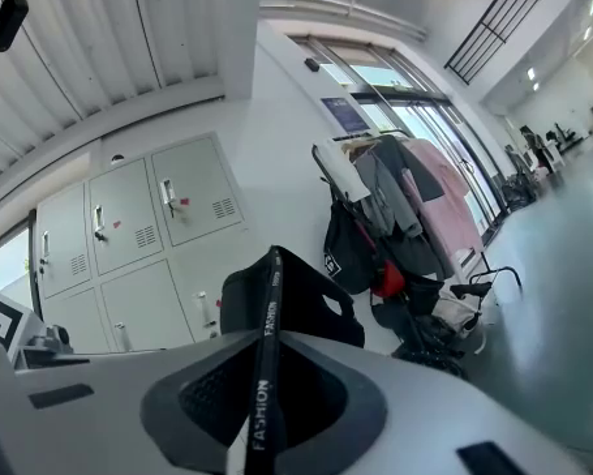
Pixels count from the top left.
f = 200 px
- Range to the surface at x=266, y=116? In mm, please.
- 1446 millimeters.
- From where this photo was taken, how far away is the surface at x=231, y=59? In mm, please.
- 1082 millimeters.
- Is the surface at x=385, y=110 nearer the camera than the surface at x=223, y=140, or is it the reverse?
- The surface at x=223, y=140.
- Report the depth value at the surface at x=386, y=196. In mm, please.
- 1085 millimeters.
